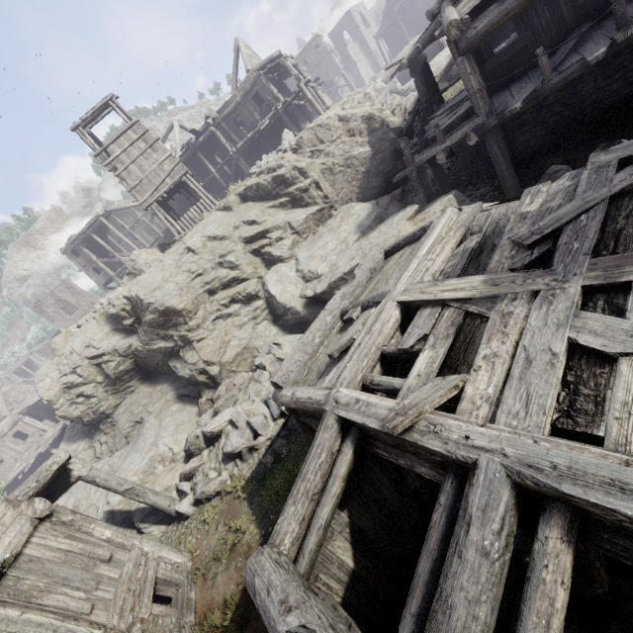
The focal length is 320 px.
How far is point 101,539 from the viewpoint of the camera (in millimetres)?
7496

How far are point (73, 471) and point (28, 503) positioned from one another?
7.15 ft

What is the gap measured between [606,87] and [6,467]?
41.7 metres

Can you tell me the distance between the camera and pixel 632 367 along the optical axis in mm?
2525

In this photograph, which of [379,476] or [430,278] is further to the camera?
[430,278]

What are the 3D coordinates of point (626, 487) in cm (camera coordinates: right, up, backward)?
(198, -109, -202)

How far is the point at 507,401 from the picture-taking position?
2922 millimetres

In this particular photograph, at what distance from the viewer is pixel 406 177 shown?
61.0 ft

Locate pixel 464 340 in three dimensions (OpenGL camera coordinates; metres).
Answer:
(1.84, -0.30, -3.93)

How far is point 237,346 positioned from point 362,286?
302 inches

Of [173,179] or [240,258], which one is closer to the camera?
[240,258]

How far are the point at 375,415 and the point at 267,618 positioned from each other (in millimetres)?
2263

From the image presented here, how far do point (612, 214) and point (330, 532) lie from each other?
17.6 feet

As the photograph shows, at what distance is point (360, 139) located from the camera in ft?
57.1

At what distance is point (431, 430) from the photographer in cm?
321

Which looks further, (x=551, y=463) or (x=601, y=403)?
(x=601, y=403)

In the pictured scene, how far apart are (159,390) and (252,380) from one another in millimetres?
6064

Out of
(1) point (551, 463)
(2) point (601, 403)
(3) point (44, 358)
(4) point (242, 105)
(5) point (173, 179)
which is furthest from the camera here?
(3) point (44, 358)

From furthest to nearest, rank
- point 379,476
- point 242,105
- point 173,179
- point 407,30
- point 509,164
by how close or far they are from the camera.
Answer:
point 407,30 → point 242,105 → point 173,179 → point 509,164 → point 379,476

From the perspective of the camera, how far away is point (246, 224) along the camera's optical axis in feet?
49.9

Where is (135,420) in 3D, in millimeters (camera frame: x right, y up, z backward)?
(-8577, -4958, -15039)

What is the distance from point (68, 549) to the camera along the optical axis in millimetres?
6723

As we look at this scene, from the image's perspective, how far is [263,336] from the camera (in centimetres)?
1381
